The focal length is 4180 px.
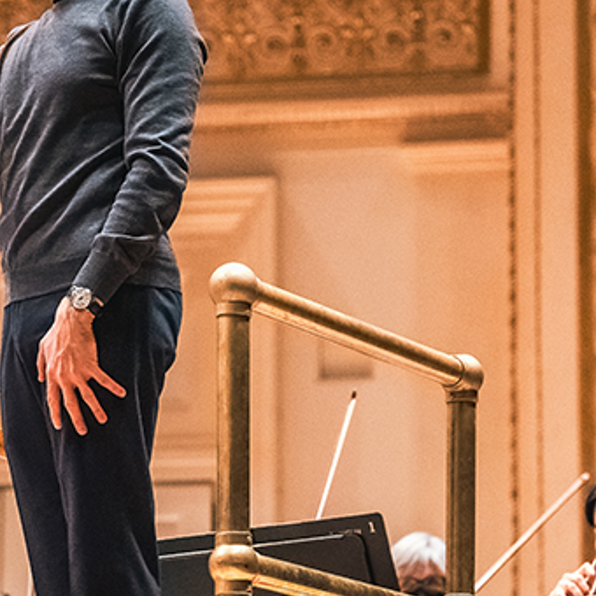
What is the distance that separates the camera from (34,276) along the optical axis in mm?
5243

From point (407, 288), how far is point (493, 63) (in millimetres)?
758

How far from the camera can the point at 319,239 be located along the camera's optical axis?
12502 millimetres

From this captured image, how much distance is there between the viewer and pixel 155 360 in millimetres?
5168

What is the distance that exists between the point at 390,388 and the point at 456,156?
2.33 feet

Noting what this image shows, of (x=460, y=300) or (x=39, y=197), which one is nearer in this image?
(x=39, y=197)

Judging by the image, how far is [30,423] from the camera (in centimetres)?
519

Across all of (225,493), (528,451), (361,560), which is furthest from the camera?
(528,451)

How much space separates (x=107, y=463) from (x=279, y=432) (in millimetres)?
7342

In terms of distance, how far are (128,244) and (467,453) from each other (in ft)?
3.73

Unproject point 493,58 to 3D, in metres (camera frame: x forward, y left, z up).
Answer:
(12.57, -0.58, 0.72)

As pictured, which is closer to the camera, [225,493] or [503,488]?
[225,493]

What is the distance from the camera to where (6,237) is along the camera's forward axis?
5.36 m

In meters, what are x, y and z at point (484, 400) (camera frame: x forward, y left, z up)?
(12.17, -0.54, -0.30)

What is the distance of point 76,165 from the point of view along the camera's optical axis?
5.26 metres

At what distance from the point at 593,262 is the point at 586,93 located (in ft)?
1.73

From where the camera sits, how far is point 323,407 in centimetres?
1235

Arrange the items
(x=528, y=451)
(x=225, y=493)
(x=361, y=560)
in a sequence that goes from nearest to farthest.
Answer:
(x=225, y=493)
(x=361, y=560)
(x=528, y=451)

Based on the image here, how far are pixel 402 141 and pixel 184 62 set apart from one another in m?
7.41

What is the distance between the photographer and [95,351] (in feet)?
16.3

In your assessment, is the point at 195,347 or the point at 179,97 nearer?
the point at 179,97

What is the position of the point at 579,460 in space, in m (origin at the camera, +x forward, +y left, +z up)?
(11.94, -0.80, -0.46)

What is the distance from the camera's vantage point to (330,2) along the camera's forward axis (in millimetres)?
12753
